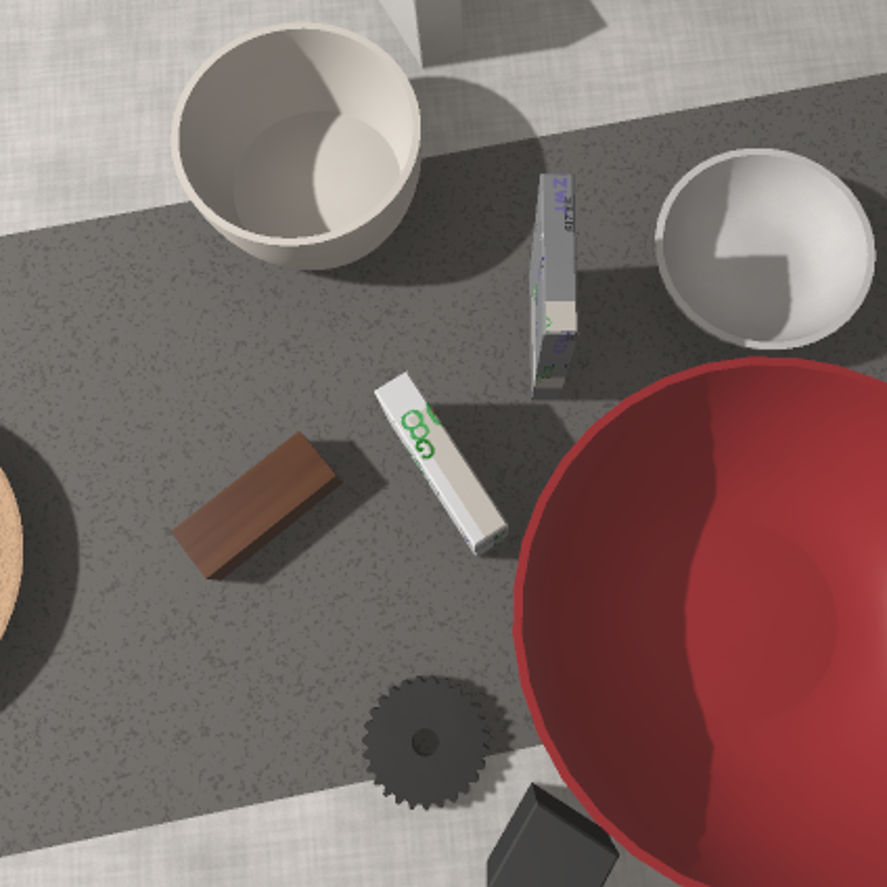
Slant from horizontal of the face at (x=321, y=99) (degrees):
64°
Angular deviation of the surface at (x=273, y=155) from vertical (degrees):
90°
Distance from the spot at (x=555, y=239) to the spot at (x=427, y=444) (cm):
8.0 cm
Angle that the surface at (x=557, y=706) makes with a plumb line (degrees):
29°
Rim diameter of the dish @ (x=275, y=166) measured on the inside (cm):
9.0 cm
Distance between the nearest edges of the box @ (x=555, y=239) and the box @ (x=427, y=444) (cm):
4.0 cm
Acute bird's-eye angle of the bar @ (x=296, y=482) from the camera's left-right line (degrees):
39°
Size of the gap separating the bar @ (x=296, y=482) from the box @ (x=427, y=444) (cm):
2.9 cm
